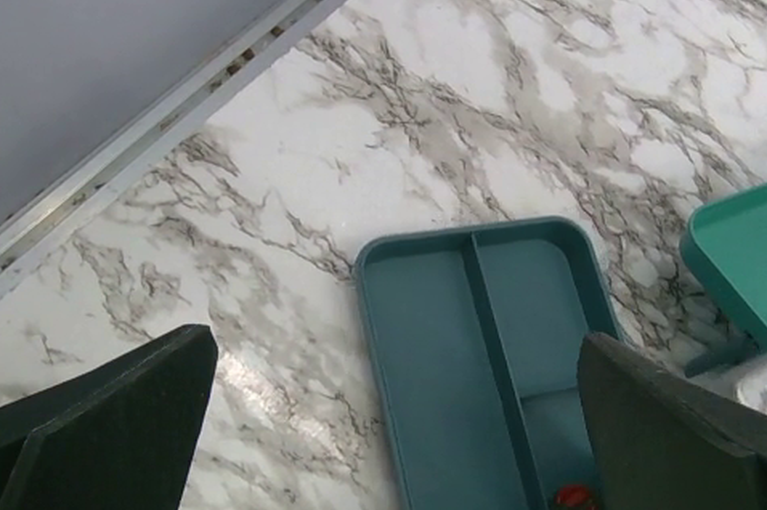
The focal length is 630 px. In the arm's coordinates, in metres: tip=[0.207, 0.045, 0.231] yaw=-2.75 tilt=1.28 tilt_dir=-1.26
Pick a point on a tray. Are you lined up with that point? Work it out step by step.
Tray: pixel (478, 315)
Where the gripper would land if it went straight down: (310, 453)
Gap right in the picture ≈ 0.101 m
Gap up in the picture ≈ 0.087 m
Picture right, in the arm's axes = (cos(yaw), sin(yaw)) = (cos(-2.75), sin(-2.75)) = (-0.924, -0.382)
Picture up, in the arm's axes = (-sin(yaw), cos(yaw)) = (0.382, -0.924)
Move = gap right · picture right + gap up · picture up = 0.101 · (-0.924, -0.382) + 0.087 · (0.382, -0.924) = (-0.060, -0.119) m
Target = tip + move = (0.207, 0.045) + (-0.060, -0.119) = (0.147, -0.074) m
Length of the move = √((-0.060)² + (-0.119)²) = 0.133 m
Lined up (within 0.02 m)? 0.133 ≥ 0.02, so no
